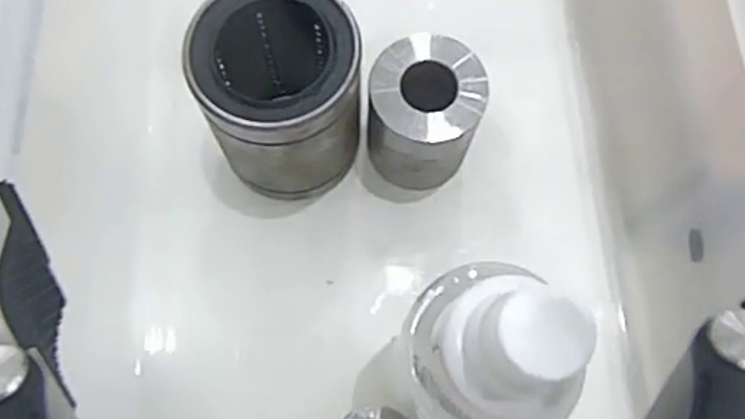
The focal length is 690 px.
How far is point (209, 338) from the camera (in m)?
0.24
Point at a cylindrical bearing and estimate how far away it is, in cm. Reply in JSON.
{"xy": [273, 49], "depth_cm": 22.5}
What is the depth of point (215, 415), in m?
0.23
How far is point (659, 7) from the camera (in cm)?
22.2
